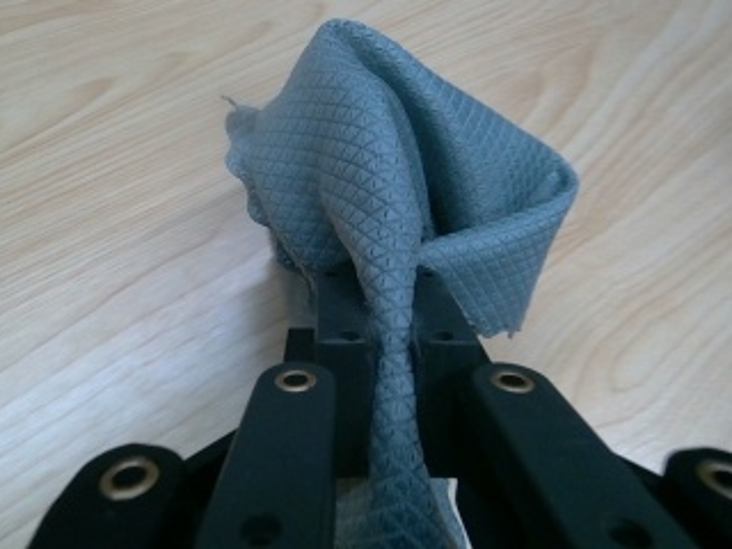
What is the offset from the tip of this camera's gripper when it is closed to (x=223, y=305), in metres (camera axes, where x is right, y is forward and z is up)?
(-0.050, 0.054, -0.003)

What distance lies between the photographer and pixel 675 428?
6.96 inches

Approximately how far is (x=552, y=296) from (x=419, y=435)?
12.9 cm

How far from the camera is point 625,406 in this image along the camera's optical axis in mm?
178

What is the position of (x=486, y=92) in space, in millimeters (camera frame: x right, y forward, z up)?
(58, 247, 89)

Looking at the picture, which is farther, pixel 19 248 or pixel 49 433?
pixel 19 248

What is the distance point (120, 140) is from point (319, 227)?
0.124 meters

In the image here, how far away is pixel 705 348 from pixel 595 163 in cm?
9.1

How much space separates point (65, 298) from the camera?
159mm

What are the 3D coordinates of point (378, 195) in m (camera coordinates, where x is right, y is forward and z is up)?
(0.002, 0.094, 0.015)

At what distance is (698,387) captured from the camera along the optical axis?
18.6 centimetres

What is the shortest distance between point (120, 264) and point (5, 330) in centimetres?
4.1

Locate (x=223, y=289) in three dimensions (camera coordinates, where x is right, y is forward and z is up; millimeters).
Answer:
(-50, 171, -5)

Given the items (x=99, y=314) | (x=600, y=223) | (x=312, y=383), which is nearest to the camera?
(x=312, y=383)

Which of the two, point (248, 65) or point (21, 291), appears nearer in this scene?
point (21, 291)

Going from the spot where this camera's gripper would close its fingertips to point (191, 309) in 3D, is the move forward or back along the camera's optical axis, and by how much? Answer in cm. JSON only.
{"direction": "forward", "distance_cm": 5.1}

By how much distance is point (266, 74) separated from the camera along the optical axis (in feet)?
0.748

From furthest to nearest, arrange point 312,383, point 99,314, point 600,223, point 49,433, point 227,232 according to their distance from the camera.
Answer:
point 600,223 → point 227,232 → point 99,314 → point 49,433 → point 312,383

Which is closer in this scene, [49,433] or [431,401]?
[431,401]

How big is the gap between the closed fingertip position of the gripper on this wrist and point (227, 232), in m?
0.089

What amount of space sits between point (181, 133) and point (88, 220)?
0.054m

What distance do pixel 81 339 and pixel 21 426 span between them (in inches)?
1.18

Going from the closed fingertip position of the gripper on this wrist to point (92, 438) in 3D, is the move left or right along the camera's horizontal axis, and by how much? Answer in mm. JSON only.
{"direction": "left", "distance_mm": 81}

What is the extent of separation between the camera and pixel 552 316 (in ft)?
0.624

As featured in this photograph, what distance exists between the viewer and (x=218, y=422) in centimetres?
14.9

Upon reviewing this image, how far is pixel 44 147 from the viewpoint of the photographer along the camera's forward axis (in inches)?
7.34

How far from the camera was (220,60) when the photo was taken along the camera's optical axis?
0.746 feet
